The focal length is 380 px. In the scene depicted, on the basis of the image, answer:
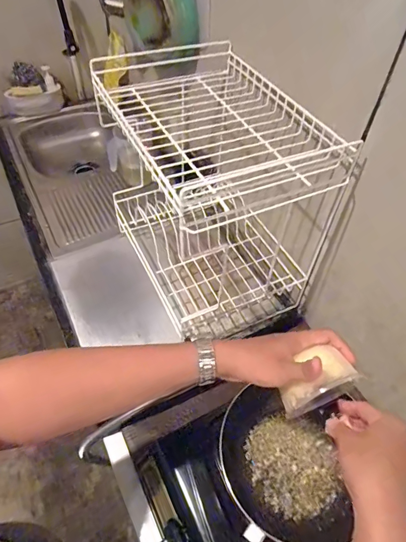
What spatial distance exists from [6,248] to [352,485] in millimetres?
1941

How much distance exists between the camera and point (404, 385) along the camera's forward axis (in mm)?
712

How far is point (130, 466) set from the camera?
740 mm

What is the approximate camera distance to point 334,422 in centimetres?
46.8

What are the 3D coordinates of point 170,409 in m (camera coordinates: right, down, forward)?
(-0.071, 0.298, 0.814)

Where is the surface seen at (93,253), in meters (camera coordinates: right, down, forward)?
(-0.282, -0.045, 0.969)

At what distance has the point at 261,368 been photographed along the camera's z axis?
0.463 m

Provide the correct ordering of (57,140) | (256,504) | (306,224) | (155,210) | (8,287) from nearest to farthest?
(256,504), (306,224), (155,210), (57,140), (8,287)

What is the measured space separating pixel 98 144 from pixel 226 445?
1.257 meters

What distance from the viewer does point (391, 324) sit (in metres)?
0.711

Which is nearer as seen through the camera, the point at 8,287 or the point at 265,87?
the point at 265,87

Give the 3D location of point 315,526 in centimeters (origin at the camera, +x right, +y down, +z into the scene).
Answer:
(16.6, 37.6, 55.6)

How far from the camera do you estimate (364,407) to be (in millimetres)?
450

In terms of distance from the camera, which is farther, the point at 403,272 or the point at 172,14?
the point at 172,14

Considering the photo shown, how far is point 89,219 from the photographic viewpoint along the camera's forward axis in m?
1.261

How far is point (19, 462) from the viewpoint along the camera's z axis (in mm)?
1511

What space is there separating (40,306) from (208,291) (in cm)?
153.6

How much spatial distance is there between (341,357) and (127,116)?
2.326 feet

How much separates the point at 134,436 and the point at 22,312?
5.131 feet

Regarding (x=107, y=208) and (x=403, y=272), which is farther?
(x=107, y=208)

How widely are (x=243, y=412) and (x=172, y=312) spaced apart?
31.4 centimetres

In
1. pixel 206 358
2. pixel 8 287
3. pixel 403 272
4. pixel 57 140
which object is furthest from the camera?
pixel 8 287

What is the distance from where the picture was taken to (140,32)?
954mm
